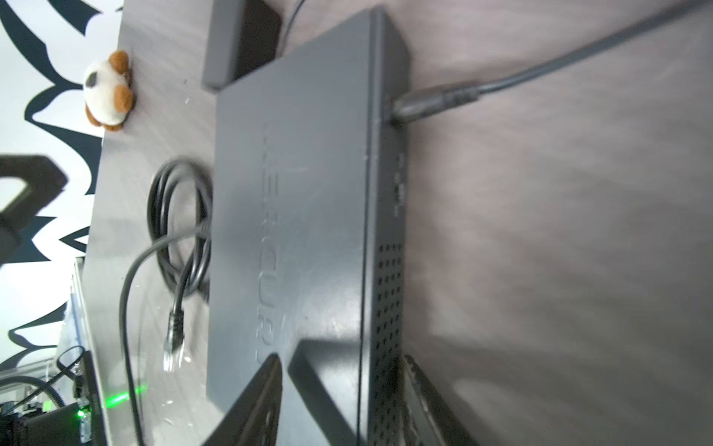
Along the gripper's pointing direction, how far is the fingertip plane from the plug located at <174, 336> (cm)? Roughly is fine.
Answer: 8
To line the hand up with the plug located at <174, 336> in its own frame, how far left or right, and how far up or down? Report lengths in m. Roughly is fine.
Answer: 0.13 to the left and 0.08 down
